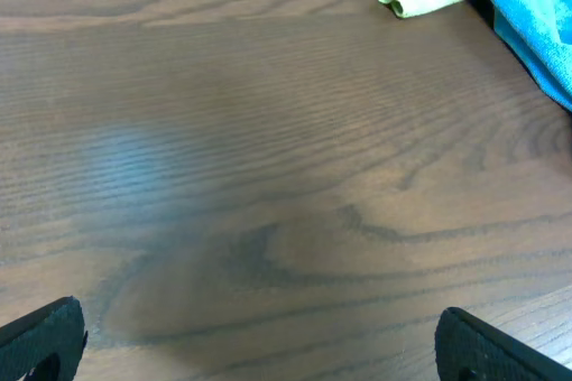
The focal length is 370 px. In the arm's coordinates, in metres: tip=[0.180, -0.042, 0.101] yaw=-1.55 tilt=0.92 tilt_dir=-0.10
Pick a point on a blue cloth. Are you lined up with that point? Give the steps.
Blue cloth: at (559, 34)
Going straight down, the gripper lands at: (224, 360)
Error right in the picture ≈ 0.289 m
Error up in the picture ≈ 0.276 m
Picture right, in the arm's axes = (cos(yaw), sin(yaw)) = (cos(-1.55), sin(-1.55)) = (0.021, -1.000)
Picture up, in the arm's axes = (-sin(yaw), cos(yaw)) = (1.000, 0.021)
Move = error right * picture right + error up * picture up = 0.289 * (0.021, -1.000) + 0.276 * (1.000, 0.021) = (0.282, -0.283) m
Target = tip + move = (0.180, -0.042) + (0.282, -0.283) = (0.462, -0.325) m
Distance to move = sqrt(0.282^2 + (-0.283)^2) = 0.400 m
Lined up (within 0.02 m)? 0.400 >= 0.02, so no
